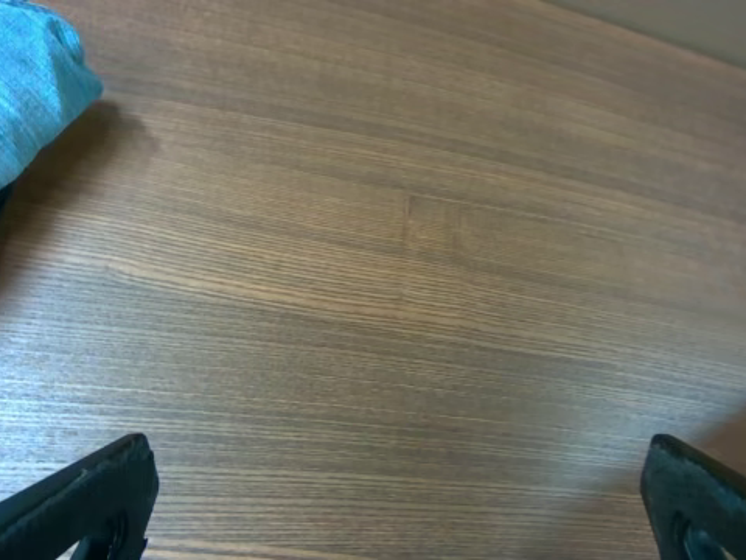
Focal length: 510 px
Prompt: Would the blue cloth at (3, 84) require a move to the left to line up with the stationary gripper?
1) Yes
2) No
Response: 2)

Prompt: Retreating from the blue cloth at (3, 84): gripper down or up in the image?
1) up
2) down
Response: 2)

